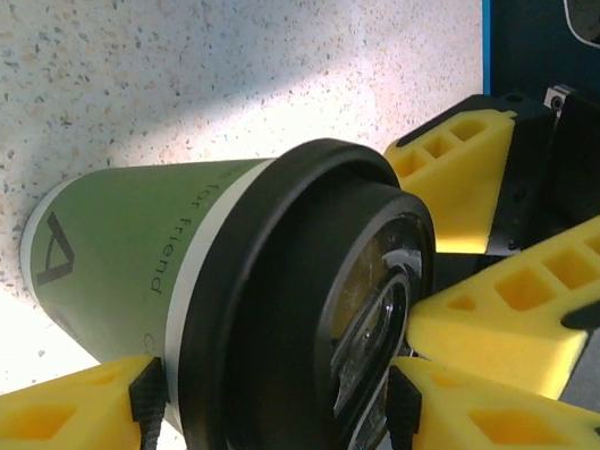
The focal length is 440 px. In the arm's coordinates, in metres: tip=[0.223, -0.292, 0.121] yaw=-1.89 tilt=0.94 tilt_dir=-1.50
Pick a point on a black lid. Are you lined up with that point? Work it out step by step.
Black lid: at (278, 319)
Where the gripper would land if lowered straight down: (272, 377)
Gap right in the picture ≈ -0.004 m
Gap up in the picture ≈ 0.016 m
Picture right, in the arm's axes = (cos(yaw), sin(yaw)) = (cos(-1.89), sin(-1.89)) = (-0.314, -0.949)
Picture up, in the arm's axes = (-sin(yaw), cos(yaw)) = (0.949, -0.314)
Move = gap right × picture right + gap up × picture up = -0.004 × (-0.314, -0.949) + 0.016 × (0.949, -0.314) = (0.016, -0.001) m
Goal = tip + move = (0.223, -0.292) + (0.016, -0.001) = (0.239, -0.293) m
Distance to move = √(0.016² + (-0.001)²) = 0.016 m
Lined up (within 0.02 m)? 0.016 < 0.02, so yes
